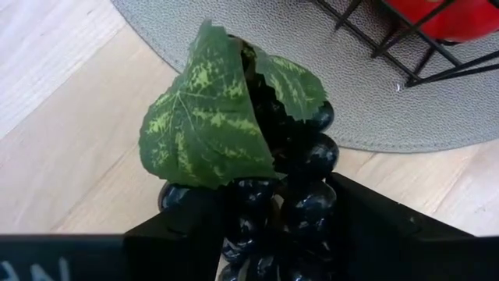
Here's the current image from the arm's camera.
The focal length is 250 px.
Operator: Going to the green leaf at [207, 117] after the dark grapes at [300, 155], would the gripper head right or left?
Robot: Left
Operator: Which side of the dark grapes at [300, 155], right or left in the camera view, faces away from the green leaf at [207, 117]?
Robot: Right
